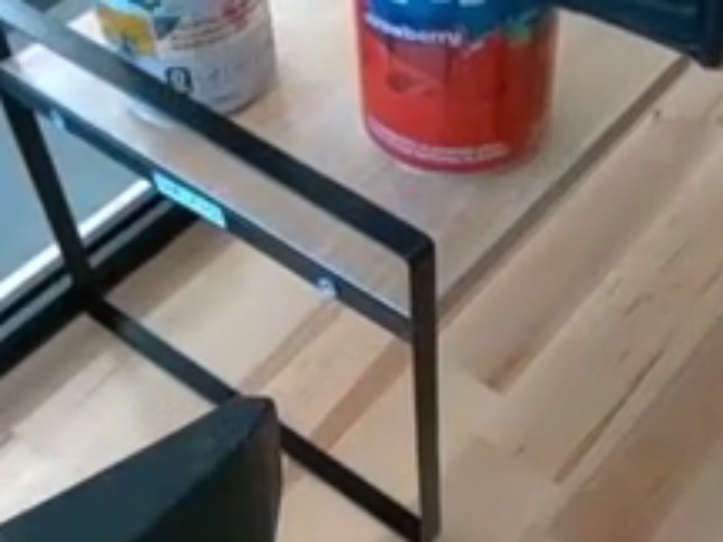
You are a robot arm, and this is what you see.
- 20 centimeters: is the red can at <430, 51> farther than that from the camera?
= Yes
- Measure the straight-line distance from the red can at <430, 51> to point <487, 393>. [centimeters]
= 21.2
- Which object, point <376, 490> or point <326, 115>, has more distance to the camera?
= point <376, 490>
